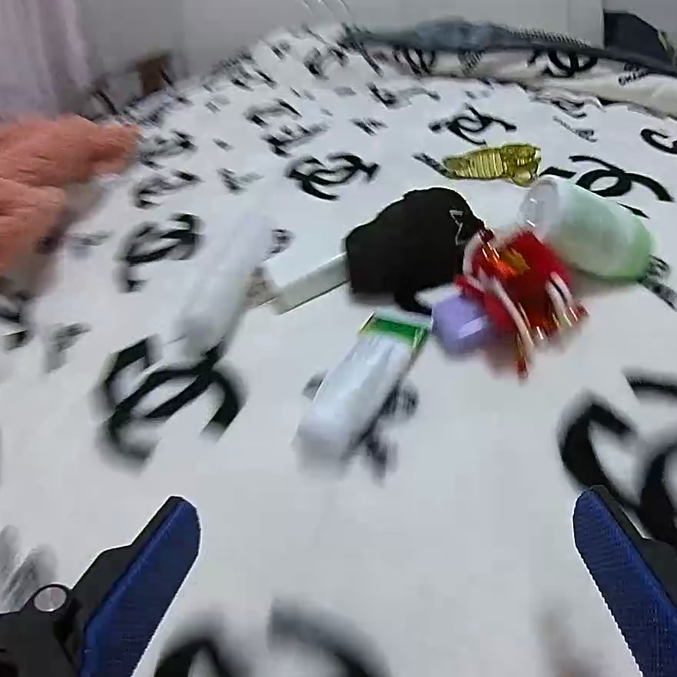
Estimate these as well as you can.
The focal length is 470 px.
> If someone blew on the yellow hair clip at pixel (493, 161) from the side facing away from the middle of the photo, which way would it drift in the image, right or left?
left
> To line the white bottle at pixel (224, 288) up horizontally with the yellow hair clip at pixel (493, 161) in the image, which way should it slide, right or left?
right
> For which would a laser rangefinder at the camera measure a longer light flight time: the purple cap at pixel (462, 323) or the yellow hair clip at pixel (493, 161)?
the yellow hair clip
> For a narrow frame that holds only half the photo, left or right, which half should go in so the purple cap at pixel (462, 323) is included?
right
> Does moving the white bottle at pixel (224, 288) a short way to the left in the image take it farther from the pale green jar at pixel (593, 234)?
yes
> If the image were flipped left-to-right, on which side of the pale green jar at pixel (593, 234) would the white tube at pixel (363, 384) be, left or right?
right
